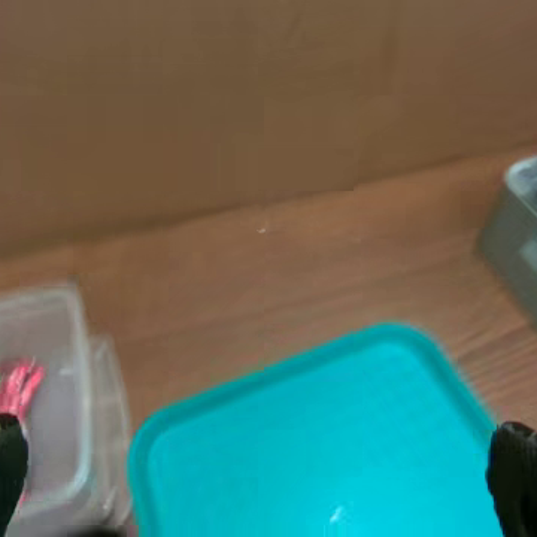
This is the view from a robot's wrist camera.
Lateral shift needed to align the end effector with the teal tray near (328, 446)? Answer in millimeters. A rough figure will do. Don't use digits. Sixty-one millimetres to the right.
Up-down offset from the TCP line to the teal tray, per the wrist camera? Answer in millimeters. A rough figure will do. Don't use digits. Two hundred fifty-one millimetres down.
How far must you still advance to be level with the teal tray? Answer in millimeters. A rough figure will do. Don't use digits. Two hundred forty millimetres.
